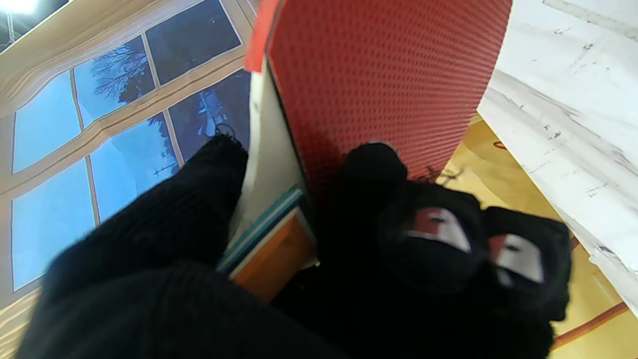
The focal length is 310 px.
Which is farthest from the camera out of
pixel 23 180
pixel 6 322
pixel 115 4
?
pixel 115 4

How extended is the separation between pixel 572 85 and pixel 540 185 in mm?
162

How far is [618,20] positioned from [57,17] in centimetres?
120.0

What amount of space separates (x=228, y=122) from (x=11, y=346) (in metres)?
0.563

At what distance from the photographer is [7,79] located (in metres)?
0.838

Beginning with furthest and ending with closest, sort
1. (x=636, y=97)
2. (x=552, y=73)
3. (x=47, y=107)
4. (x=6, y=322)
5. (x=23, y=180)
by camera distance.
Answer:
(x=47, y=107) → (x=23, y=180) → (x=6, y=322) → (x=552, y=73) → (x=636, y=97)

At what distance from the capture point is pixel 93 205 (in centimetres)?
60.1

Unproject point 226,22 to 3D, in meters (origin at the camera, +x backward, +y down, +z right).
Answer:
(-0.731, -0.371, -0.218)

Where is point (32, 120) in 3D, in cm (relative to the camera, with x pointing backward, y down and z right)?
(-74.7, -14.8, -71.8)

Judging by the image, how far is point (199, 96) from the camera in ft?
2.154

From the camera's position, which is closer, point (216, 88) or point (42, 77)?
point (216, 88)

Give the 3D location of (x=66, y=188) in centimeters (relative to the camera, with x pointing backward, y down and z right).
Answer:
(-63.5, 1.8, -53.4)

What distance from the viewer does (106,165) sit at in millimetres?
636

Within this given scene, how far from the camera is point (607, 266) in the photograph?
37.1cm

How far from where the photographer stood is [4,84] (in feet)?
2.729

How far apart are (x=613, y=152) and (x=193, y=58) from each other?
2.404ft

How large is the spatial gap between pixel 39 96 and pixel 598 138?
1104mm

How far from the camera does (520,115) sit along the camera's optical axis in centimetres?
37.8

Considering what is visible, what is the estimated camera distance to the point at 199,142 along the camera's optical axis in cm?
60.8

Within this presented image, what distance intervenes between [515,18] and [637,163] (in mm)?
166

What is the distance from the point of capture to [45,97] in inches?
30.18

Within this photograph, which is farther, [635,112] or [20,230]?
[20,230]

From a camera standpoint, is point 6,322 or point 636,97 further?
point 6,322
